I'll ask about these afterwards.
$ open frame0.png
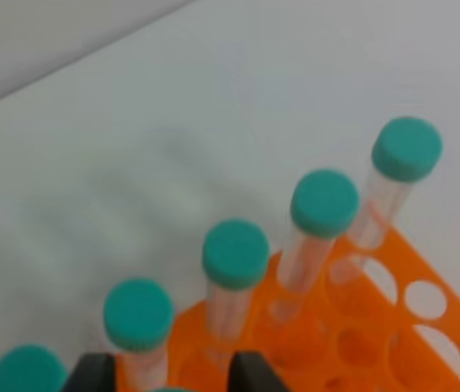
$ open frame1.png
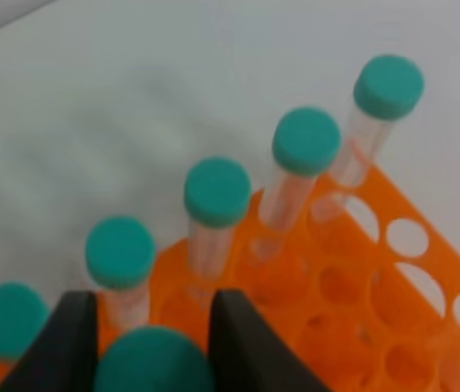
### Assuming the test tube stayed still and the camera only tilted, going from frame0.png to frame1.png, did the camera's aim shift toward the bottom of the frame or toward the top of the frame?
Toward the bottom of the frame

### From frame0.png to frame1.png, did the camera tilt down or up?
Down

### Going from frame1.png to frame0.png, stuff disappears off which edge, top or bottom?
Bottom

